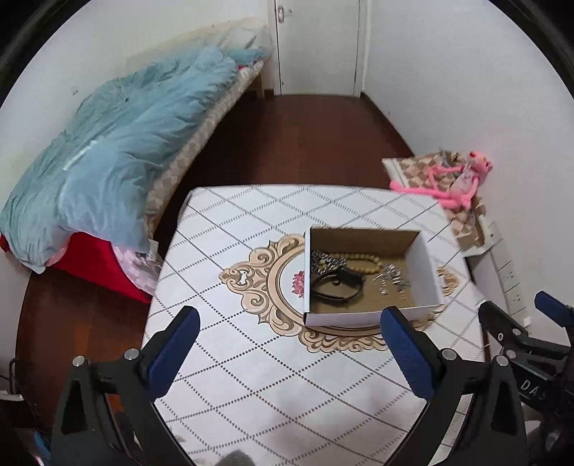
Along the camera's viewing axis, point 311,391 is 24 cm out.
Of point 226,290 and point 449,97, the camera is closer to point 226,290.
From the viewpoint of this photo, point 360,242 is 32 cm away.
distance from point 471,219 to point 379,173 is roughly 65 cm
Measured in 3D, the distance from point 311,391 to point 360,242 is 23 cm.
